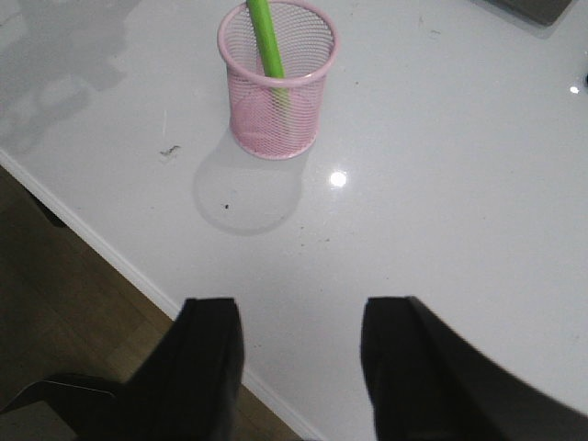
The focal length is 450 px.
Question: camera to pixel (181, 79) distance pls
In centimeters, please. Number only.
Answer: 43.5

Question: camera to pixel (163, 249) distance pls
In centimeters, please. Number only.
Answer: 35.3

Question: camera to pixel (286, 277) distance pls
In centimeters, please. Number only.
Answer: 34.9

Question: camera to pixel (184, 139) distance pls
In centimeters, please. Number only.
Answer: 40.3

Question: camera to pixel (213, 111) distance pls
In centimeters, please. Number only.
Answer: 41.9

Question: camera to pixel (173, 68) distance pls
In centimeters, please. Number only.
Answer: 44.1

